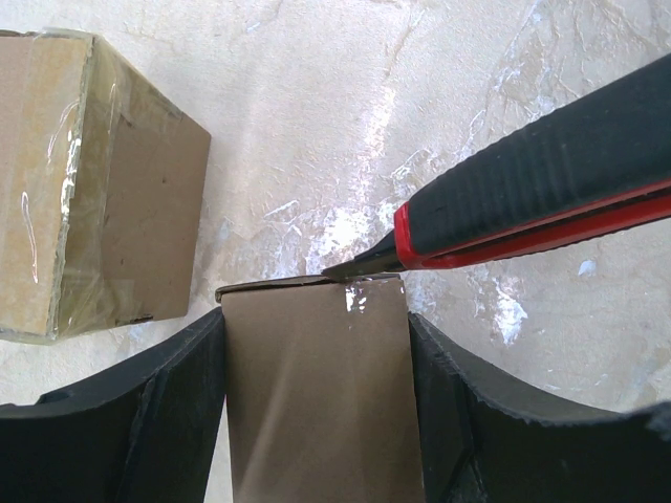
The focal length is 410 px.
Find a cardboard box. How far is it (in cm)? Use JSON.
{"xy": [103, 161], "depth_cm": 15.8}
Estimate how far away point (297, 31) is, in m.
0.24
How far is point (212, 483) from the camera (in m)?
0.23
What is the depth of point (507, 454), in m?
0.06
